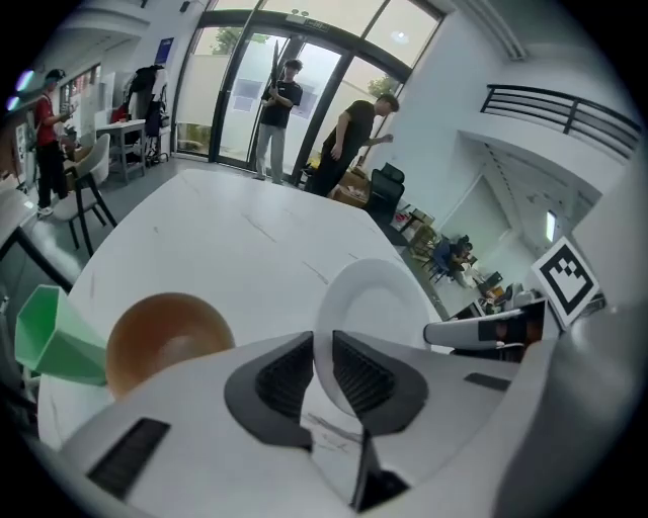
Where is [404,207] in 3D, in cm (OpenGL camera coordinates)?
(136.6, 83.1, -231.1)

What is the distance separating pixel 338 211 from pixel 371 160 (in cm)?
230.4

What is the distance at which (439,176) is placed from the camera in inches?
90.01

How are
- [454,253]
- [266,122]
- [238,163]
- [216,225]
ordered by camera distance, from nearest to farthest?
[216,225], [266,122], [238,163], [454,253]

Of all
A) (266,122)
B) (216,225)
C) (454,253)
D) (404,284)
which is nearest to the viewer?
(404,284)

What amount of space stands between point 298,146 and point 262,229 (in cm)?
262.8

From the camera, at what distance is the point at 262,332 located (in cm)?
16.6

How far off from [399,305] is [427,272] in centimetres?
365.8

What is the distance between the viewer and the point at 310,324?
0.651 feet

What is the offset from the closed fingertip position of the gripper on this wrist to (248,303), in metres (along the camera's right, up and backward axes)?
(-0.105, -0.007, -0.074)

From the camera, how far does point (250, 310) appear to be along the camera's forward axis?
0.179 m

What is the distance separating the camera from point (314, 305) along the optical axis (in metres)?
0.223

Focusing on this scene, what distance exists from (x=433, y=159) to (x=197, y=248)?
334.7cm

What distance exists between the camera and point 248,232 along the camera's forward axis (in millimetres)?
276

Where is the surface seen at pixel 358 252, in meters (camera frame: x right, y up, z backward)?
(0.090, 0.013, -0.376)

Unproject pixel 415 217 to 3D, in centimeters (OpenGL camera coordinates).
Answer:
(105.0, 45.8, -154.3)

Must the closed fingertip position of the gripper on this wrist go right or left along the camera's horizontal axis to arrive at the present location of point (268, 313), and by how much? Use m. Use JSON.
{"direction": "left", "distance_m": 0.078}

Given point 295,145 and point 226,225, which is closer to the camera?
point 226,225

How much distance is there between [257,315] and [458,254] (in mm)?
4279

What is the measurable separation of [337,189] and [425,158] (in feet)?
5.823

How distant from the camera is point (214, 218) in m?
0.264

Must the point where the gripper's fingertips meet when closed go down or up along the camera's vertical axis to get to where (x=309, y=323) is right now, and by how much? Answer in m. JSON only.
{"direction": "down", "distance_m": 0.037}

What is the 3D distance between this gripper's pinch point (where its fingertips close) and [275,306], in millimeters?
114

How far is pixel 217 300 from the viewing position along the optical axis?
167 mm

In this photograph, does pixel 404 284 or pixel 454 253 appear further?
pixel 454 253

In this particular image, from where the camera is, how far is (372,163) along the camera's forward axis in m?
2.201

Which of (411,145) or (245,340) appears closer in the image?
(245,340)
